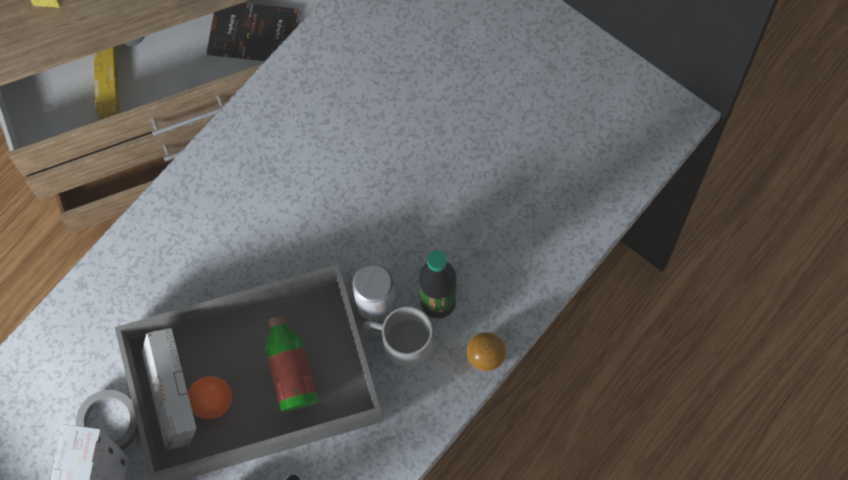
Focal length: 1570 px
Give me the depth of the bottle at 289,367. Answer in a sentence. The bottle at 289,367 sits 8.3 feet from the camera.
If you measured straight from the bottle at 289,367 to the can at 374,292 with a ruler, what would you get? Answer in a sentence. The can at 374,292 lies at a distance from the bottle at 289,367 of about 0.6 feet.
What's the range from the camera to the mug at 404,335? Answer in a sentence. The camera depth at the mug at 404,335 is 8.6 feet.
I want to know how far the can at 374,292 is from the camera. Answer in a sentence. The camera sees the can at 374,292 at a depth of 8.3 feet.
